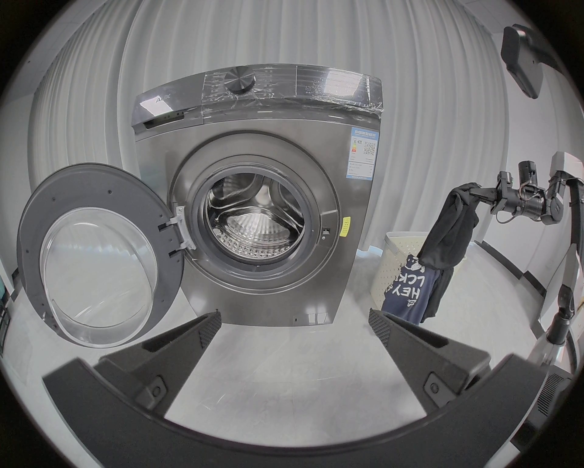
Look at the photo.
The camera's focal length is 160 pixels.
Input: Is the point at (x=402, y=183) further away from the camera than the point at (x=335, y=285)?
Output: yes
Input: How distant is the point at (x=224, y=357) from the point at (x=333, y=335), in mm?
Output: 446 mm
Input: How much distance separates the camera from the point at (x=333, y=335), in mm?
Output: 579 mm
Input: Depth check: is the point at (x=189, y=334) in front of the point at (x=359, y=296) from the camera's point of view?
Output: yes
